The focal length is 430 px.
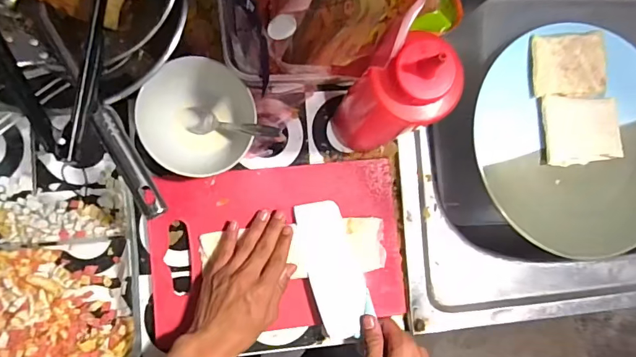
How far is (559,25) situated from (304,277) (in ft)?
1.35

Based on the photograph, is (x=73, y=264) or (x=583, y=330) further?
(x=583, y=330)

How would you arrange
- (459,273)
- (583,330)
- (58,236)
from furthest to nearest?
(583,330) → (459,273) → (58,236)

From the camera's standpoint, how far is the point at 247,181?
49.6cm

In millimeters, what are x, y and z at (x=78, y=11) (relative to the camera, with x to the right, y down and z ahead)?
(-228, -160, 412)

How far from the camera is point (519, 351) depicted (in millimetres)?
1386

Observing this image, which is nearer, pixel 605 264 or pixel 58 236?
pixel 58 236

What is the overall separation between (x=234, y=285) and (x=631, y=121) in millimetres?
493

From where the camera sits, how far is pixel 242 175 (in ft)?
1.62

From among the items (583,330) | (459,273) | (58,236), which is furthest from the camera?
(583,330)

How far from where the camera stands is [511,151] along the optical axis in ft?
1.56

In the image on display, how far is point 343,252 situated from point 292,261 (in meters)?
0.06

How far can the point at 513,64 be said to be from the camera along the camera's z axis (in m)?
0.48

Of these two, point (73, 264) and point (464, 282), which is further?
point (464, 282)

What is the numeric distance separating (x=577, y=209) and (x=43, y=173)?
1.942 feet

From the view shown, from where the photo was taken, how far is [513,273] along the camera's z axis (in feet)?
1.74

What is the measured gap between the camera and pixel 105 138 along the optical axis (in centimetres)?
38.1

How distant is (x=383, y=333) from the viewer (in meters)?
0.47

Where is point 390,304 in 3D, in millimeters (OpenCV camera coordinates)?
(84, 145, 498)

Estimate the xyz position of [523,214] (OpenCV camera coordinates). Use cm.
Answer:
(22.4, 4.0, 47.1)

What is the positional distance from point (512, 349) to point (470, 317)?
103.8 centimetres

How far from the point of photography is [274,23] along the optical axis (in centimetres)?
38.0

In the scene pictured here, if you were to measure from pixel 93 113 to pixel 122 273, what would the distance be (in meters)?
0.18
